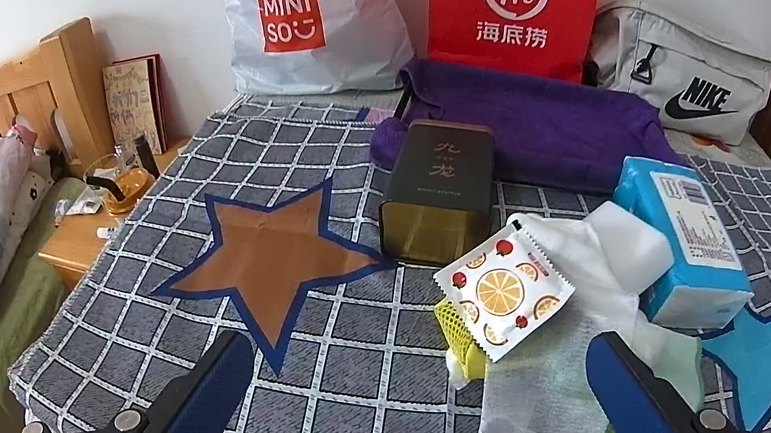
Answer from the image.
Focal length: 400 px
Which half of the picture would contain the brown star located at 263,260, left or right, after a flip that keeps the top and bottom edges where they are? right
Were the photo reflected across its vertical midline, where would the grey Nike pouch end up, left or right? left
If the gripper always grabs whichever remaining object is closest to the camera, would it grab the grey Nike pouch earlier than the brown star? no
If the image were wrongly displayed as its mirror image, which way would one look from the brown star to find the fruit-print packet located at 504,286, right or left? left
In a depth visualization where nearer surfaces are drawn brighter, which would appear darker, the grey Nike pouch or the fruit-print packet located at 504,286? the grey Nike pouch
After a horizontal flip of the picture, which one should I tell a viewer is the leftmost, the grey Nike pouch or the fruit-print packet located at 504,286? the grey Nike pouch
